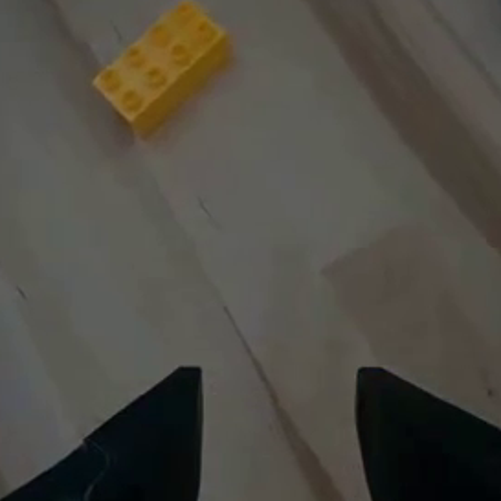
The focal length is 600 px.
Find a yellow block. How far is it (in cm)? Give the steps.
Pixel: (167, 65)
Endpoints: (117, 111), (214, 23)
Apparent span = √((214 − 117)² + (111 − 23)²) = 131 px
Real span ≈ 6.3 cm
Depth = focal length × real span ÷ apparent span = 600 × 6.3 ÷ 131 = 28.9 cm
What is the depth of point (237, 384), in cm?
27.3
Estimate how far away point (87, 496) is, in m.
0.061
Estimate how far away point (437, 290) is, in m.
0.267
